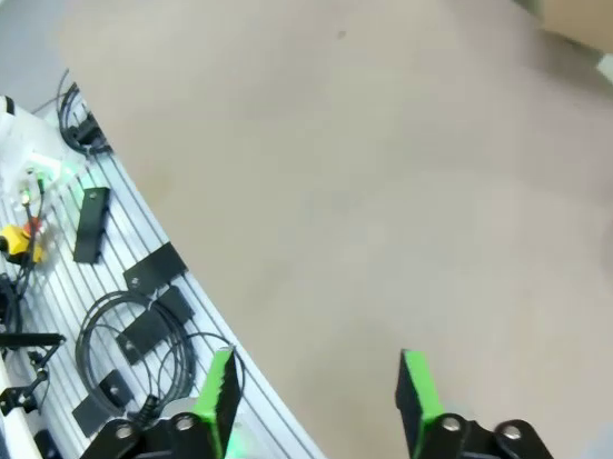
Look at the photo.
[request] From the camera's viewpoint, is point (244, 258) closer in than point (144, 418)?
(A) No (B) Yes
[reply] B
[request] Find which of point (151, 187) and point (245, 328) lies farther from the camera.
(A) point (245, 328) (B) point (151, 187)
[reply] B
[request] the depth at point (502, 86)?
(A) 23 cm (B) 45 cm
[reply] B
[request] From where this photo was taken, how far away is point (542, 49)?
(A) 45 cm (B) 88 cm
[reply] A
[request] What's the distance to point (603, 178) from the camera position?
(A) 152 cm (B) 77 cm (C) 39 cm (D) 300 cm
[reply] C
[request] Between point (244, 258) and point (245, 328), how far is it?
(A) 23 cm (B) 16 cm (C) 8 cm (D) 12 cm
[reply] C
